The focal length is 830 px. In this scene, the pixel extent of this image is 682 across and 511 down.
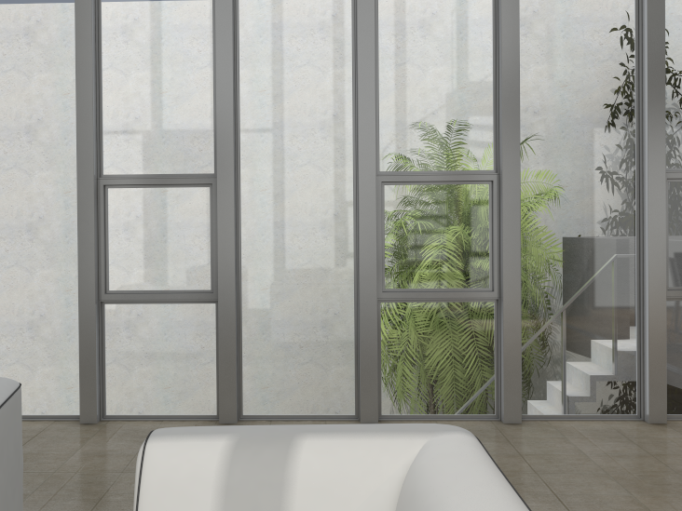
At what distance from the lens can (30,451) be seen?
15.3 feet

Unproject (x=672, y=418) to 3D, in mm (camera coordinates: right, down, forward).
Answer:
(2134, 1051, 5521)

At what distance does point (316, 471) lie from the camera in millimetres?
2228

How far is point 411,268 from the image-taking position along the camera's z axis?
17.9ft

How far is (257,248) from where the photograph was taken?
5421 millimetres

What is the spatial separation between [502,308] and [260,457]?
11.1 feet

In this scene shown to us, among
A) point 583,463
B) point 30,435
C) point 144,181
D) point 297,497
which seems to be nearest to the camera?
point 297,497

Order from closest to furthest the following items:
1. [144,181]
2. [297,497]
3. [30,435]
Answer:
[297,497], [30,435], [144,181]

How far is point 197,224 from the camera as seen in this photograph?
17.7ft

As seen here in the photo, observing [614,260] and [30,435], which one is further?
[614,260]

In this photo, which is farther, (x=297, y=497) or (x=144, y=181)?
(x=144, y=181)

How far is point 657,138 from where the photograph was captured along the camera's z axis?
211 inches

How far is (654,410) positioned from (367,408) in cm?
182

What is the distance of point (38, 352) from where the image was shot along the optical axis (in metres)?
5.41

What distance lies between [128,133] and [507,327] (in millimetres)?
2770

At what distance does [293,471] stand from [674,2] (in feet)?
14.8

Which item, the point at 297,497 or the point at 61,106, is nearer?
the point at 297,497

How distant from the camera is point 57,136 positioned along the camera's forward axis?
17.6ft

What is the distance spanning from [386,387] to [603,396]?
4.62ft

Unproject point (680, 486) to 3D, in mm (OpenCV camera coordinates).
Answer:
(1641, 1118, 4152)

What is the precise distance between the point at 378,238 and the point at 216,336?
1246 mm

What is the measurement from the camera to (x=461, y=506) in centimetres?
173

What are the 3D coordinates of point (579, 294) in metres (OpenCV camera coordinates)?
(1.54, 0.25, 5.49)
